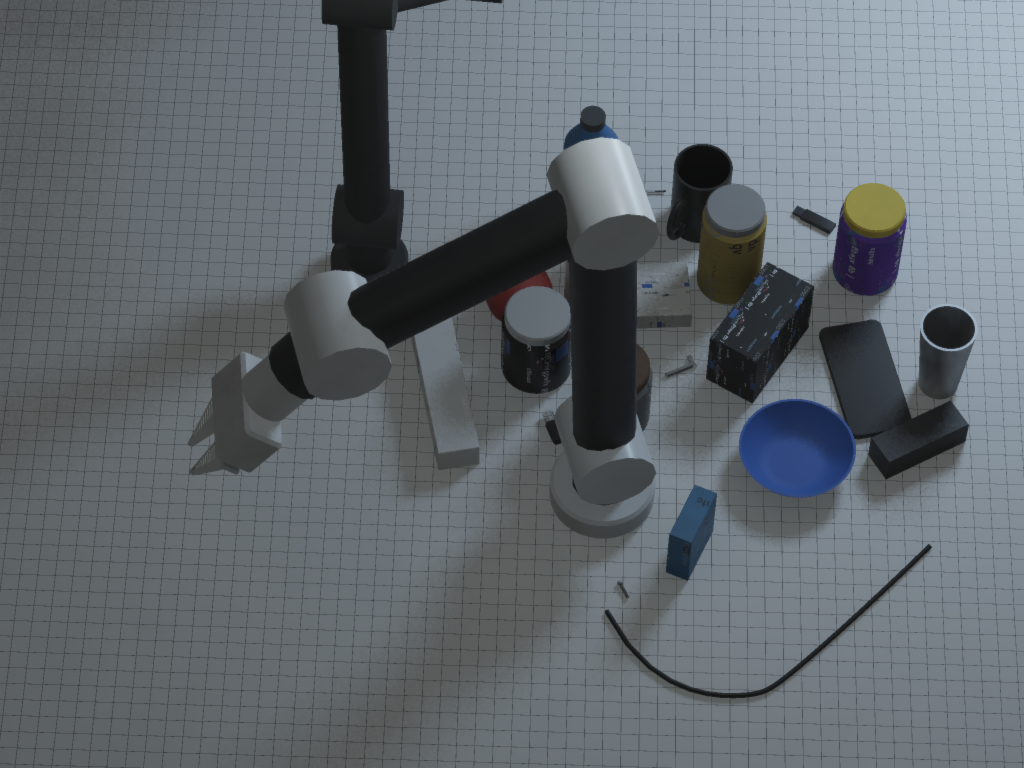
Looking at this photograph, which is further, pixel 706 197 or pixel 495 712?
pixel 706 197

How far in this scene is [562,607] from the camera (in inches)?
161.54

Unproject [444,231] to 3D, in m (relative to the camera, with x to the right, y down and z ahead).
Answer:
(-0.081, -0.184, 4.393)

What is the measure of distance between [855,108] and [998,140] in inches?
7.10

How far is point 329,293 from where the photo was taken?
373.7cm

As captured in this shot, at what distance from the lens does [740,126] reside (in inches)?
176.64

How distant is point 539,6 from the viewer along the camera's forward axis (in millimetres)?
4590

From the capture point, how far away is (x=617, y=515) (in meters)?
4.130

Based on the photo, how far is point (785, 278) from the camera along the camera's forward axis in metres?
4.253

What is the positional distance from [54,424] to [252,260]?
32.4 centimetres

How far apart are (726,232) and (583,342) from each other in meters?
0.405

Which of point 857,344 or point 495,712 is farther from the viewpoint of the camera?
point 857,344

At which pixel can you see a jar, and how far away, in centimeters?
(536, 340), 417.1 centimeters

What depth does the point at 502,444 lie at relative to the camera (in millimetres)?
4224

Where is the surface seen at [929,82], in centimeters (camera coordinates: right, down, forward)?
(52.0, -37.5, 452.8)

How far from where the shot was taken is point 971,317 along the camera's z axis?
4191 millimetres

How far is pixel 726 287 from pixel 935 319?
0.838 feet
